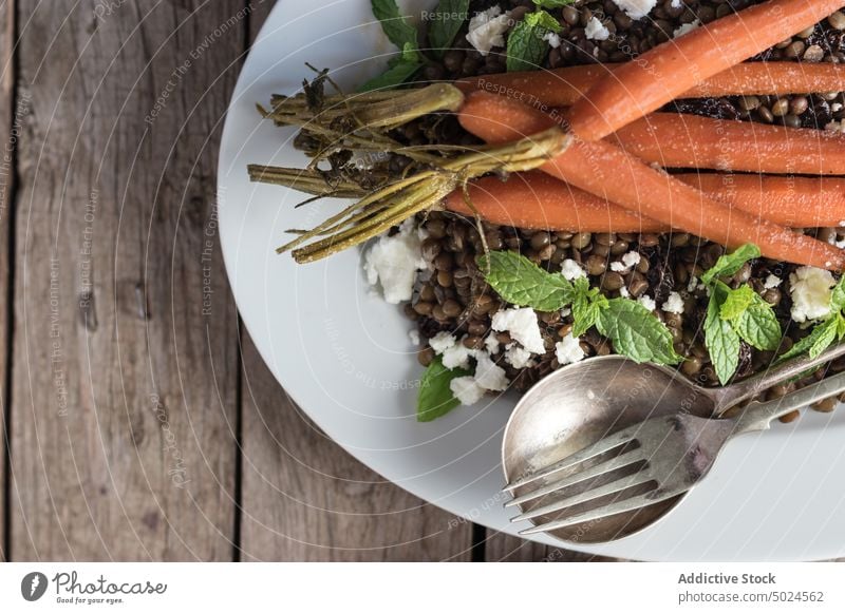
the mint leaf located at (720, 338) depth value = 37 centimeters
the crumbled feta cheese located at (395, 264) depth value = 39 centimeters
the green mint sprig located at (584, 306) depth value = 37 centimeters
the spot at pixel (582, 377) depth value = 38 centimeters
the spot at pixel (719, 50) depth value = 35 centimeters
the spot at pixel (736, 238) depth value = 36 centimeters
